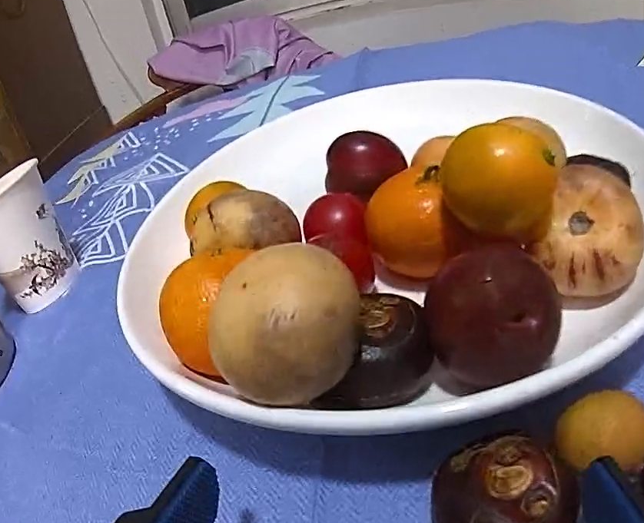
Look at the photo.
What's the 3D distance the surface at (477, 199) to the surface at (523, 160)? About 2 cm, straight-line.
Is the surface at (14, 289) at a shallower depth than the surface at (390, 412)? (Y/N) N.
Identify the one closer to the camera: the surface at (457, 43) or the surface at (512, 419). The surface at (512, 419).
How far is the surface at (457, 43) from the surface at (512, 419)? Straight line: 47 cm.
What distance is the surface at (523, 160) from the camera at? The depth is 13 cm.
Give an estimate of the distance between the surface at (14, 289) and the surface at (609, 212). The distance is about 33 cm.
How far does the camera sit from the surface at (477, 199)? 14 cm.
